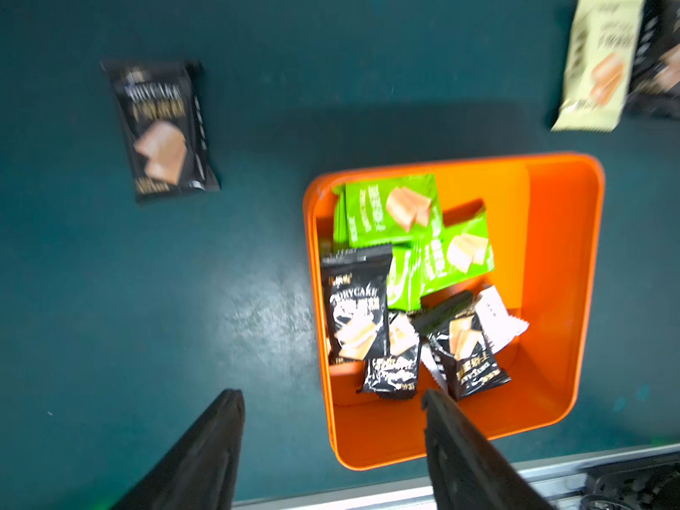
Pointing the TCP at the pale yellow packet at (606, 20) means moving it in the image up.
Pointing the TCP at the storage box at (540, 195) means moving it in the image up.
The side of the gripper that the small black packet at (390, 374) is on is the right.
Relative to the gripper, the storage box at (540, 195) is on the right.
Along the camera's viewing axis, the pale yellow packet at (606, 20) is nineteen centimetres out.
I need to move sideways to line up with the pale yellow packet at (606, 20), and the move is nineteen centimetres right.
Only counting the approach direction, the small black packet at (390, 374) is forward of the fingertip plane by nine centimetres.
